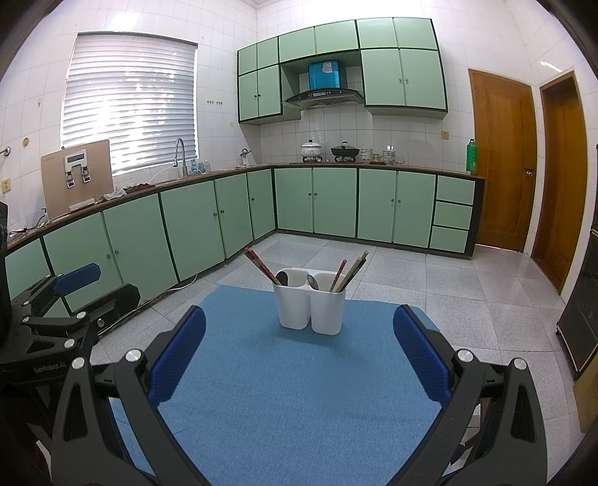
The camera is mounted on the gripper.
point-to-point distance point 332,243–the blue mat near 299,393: 195 centimeters.
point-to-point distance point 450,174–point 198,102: 249 centimeters.
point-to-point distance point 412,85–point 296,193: 160 centimeters.
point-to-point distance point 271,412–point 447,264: 194 centimeters.
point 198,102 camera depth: 185 centimeters.
